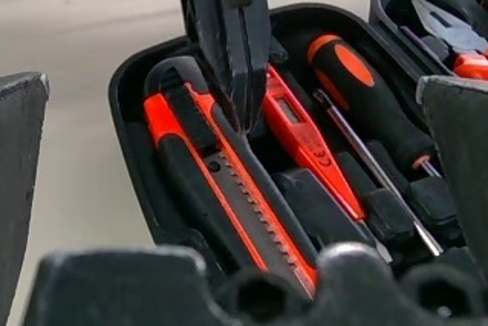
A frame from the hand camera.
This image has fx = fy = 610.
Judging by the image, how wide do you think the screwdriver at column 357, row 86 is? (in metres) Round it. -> 0.02 m.
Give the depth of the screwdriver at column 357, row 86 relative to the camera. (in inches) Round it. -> 11 in.
